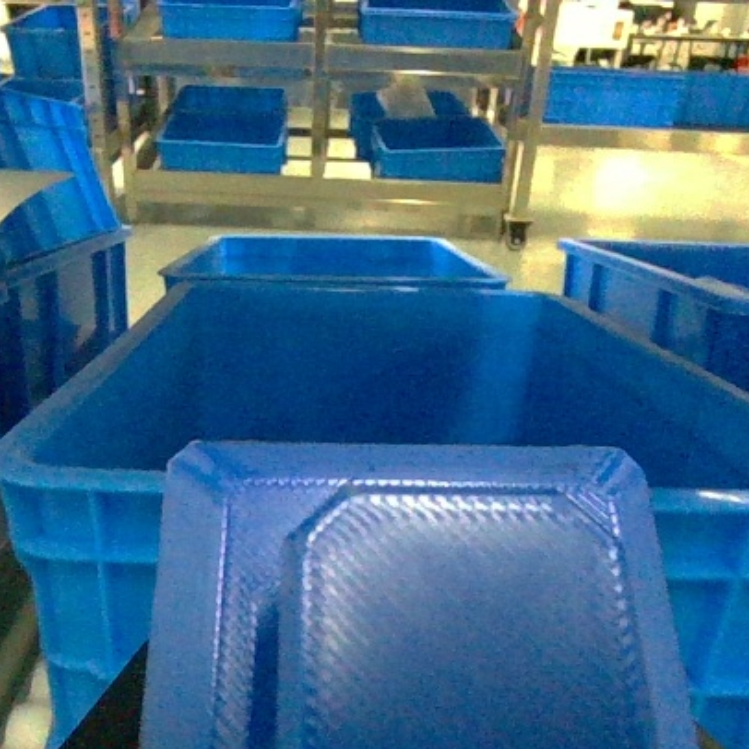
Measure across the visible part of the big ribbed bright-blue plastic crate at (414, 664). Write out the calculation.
True size ≈ 4.5 cm
Edges: (148, 664), (681, 664)
Size in pixels = 681 - 148 = 533 px
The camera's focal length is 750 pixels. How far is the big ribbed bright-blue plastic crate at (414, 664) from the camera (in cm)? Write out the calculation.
Distance = focal length · true size / size in pixels = 750 · 4.5 / 533 = 6.3 cm
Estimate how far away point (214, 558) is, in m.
0.06
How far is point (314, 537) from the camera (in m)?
0.06
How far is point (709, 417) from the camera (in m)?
0.37
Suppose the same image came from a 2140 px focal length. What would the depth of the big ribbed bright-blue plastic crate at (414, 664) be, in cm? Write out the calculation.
Distance = focal length · true size / size in pixels = 2140 · 4.5 / 533 = 18.1 cm
